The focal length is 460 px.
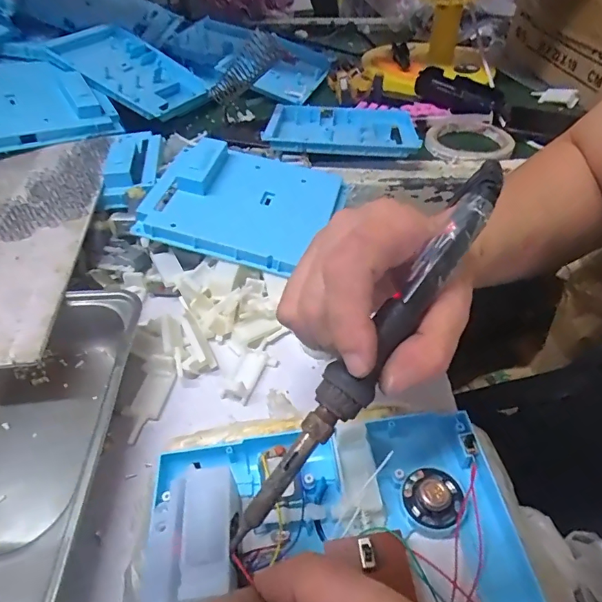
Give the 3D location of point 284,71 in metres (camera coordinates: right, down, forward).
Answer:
(-0.023, -0.319, 0.637)

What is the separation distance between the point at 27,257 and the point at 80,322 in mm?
69

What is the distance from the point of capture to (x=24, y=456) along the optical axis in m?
0.276

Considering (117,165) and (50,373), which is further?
(117,165)

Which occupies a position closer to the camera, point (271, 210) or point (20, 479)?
point (20, 479)

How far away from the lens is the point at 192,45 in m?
0.704

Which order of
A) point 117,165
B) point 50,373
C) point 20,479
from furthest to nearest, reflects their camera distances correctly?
point 117,165 → point 50,373 → point 20,479

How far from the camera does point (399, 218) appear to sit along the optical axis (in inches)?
7.60

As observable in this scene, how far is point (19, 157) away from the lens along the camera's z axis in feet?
1.486

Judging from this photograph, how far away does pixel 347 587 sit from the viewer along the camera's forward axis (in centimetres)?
14.8

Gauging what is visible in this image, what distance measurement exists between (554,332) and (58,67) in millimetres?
694

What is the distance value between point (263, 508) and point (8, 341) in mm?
202

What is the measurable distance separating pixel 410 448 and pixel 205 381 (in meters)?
0.145

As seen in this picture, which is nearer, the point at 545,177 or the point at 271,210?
the point at 545,177

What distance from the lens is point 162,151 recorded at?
1.613ft

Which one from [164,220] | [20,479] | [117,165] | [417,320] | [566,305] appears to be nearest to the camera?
[417,320]

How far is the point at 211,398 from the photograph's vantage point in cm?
30.6

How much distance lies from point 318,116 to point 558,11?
0.399 m

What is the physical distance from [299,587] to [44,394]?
22.7 cm

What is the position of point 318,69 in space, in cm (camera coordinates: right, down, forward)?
(2.6, -34.6, 68.2)

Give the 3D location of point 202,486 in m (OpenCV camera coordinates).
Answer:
(-0.042, 0.080, 0.197)

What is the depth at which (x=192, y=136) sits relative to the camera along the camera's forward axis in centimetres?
55.0

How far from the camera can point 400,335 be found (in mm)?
193
